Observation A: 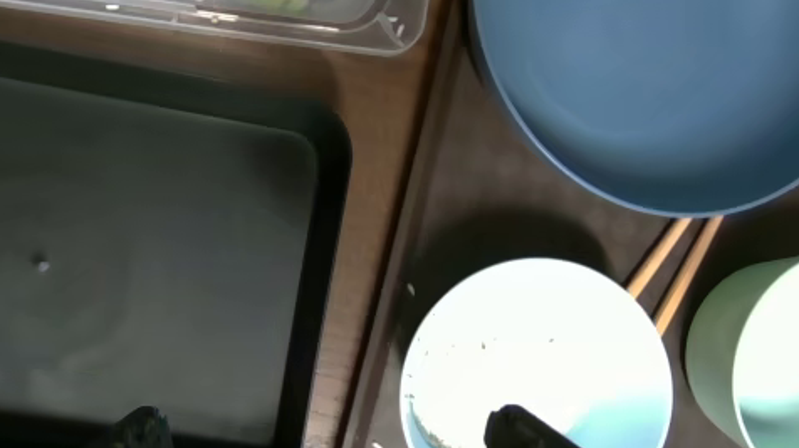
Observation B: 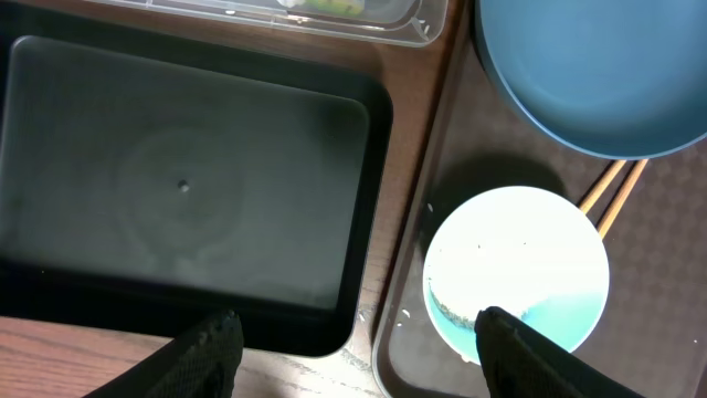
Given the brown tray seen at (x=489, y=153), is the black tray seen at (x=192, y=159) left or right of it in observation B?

left

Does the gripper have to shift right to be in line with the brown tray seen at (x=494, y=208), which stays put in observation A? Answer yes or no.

Yes

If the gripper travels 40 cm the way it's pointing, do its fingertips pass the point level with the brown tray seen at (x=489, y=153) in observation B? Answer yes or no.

Yes

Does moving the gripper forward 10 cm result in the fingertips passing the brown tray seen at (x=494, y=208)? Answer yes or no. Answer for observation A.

No

